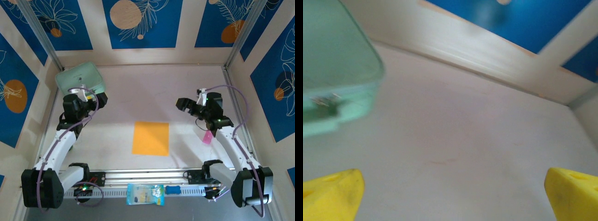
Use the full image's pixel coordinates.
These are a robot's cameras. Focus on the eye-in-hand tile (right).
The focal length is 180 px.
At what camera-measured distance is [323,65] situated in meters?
0.234

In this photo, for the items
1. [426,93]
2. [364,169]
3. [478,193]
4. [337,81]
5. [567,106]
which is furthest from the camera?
[567,106]

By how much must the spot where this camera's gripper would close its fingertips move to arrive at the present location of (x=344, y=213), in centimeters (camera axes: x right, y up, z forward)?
(-4.9, -1.1, -1.4)

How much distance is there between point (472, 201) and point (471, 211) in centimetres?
1.5

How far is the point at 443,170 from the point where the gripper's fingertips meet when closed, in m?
0.246

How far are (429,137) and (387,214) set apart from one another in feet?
0.484

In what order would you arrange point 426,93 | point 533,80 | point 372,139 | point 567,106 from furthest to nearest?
point 567,106, point 533,80, point 426,93, point 372,139

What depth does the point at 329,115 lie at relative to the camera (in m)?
0.242

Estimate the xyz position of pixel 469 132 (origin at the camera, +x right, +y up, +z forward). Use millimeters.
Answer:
(43, -50, 418)

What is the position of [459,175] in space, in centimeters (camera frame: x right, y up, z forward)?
(1.7, -12.2, 33.7)

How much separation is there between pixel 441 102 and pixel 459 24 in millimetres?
217

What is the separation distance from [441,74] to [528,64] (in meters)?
0.323

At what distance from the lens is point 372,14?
42.0 cm

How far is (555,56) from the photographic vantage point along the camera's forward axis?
2.007ft

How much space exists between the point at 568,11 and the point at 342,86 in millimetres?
578

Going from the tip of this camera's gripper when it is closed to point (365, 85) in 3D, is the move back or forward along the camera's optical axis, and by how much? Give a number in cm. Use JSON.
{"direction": "forward", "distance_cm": 15.7}

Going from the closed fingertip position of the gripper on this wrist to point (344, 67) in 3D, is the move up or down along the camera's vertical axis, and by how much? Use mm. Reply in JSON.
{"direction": "up", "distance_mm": 93}

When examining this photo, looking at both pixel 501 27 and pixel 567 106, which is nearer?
pixel 501 27

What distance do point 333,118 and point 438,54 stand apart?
36.0cm

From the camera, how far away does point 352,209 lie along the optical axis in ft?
0.280

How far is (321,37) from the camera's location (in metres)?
0.262

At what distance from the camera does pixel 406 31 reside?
46.5 cm

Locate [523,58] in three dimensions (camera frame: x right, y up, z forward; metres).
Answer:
(0.241, 0.172, 0.596)

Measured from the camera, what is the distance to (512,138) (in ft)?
1.570

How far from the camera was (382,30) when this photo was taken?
17.82 inches

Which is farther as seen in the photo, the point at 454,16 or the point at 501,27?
the point at 501,27
